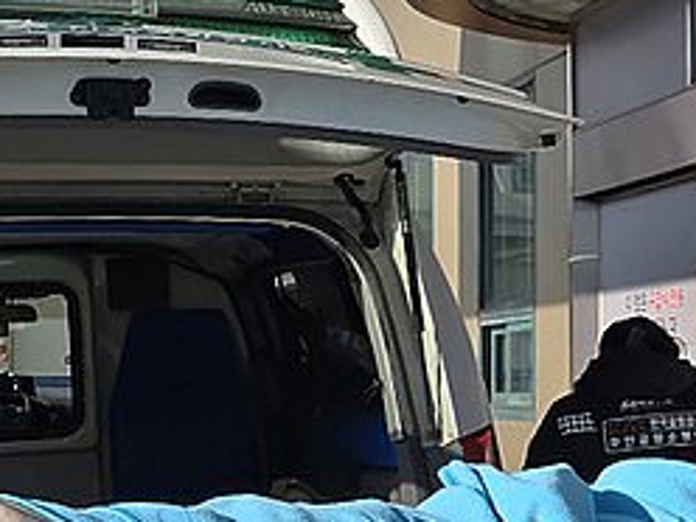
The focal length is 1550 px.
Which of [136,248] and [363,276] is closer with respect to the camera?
[363,276]

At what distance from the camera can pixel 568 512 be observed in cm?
215

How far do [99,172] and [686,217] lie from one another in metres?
4.27

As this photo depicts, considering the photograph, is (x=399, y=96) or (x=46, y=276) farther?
(x=46, y=276)

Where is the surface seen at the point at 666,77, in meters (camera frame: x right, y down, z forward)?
(1.52, -0.88, 7.39)

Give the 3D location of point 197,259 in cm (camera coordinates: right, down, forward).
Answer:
(-47, 0, 498)

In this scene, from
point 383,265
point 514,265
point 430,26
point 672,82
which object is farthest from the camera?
point 430,26

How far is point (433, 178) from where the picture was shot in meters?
11.8

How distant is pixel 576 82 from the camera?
27.5ft

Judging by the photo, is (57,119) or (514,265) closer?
(57,119)

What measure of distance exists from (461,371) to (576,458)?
0.76 meters

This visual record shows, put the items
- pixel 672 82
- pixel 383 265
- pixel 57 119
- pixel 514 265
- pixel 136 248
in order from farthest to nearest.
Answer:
pixel 514 265
pixel 672 82
pixel 136 248
pixel 383 265
pixel 57 119

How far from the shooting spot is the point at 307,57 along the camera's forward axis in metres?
2.96

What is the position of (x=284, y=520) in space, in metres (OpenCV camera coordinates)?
(-0.08, 0.35, 2.06)

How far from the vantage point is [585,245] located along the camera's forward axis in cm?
843

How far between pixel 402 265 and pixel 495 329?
681cm

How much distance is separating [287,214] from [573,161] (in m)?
4.76

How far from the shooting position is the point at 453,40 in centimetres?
1137

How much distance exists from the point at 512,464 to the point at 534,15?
3.24 m

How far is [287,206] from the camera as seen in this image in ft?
12.7

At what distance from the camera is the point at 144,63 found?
280 cm

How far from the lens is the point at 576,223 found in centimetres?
847

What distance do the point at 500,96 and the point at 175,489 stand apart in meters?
2.40
